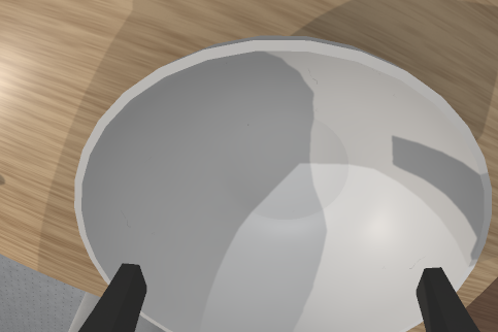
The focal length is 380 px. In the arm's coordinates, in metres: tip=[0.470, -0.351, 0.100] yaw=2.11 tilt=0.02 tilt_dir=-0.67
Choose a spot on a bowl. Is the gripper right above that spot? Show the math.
Bowl: at (283, 196)
Spot straight below the gripper: (285, 167)
Offset right in the image ≈ -0.001 m
Offset up in the image ≈ -0.017 m
Image right, in the arm's axes = (cos(yaw), sin(yaw)) = (cos(2.11), sin(2.11)) = (-0.513, 0.858)
Image up, in the arm's axes = (-sin(yaw), cos(yaw)) = (-0.858, -0.513)
Move = offset right × image right + offset up × image up = -0.001 × (-0.513, 0.858) + (-0.017) × (-0.858, -0.513) = (0.015, 0.008) m
Goal = tip + move = (0.470, -0.351) + (0.015, 0.008) = (0.485, -0.343) m
Distance to move = √(0.015² + 0.008²) = 0.017 m
Lined up (within 0.02 m)? 0.017 < 0.02, so yes
